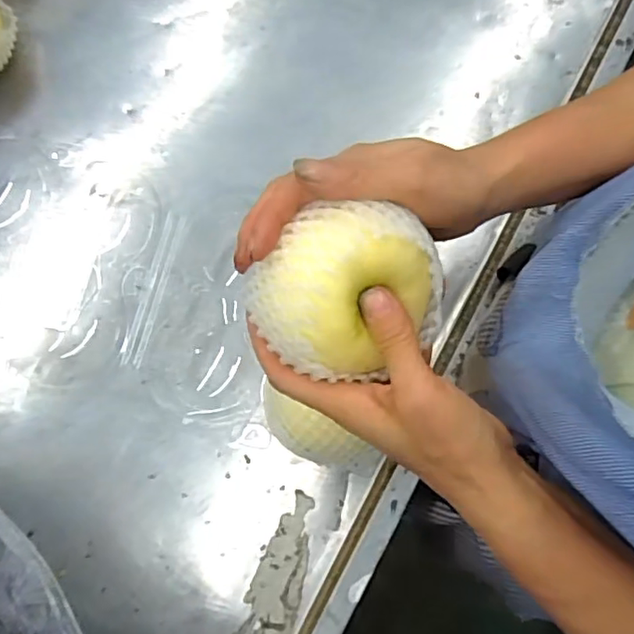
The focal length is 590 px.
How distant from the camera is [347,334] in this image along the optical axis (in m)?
0.274

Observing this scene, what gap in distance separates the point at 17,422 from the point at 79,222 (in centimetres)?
17.9

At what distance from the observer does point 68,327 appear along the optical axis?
19.72 inches

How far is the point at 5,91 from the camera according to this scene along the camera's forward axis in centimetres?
55.5

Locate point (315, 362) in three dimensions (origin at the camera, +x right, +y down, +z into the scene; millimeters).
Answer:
(-1, 21, 279)

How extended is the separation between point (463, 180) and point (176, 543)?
361mm

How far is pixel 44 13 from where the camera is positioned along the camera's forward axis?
561 mm

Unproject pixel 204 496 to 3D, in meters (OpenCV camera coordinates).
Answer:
(-0.092, 0.144, 0.480)

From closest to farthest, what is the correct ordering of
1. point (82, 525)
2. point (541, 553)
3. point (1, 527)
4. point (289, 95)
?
point (541, 553) → point (1, 527) → point (82, 525) → point (289, 95)

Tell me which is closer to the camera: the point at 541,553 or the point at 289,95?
the point at 541,553

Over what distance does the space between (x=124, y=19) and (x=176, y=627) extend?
54.2 centimetres

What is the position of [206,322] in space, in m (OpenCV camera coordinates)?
(-0.094, 0.004, 0.499)

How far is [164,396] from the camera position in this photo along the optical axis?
1.616 feet

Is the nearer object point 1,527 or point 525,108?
point 1,527

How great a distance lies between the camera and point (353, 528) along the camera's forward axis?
468mm

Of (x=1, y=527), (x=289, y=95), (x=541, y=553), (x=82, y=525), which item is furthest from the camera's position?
(x=289, y=95)

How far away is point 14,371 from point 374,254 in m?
0.374

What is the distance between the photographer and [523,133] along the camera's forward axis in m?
0.319

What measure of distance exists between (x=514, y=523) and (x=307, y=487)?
0.801 feet

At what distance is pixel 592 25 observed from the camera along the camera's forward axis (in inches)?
21.24

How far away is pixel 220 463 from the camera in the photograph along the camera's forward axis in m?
0.484

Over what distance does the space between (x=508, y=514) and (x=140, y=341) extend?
34.0cm
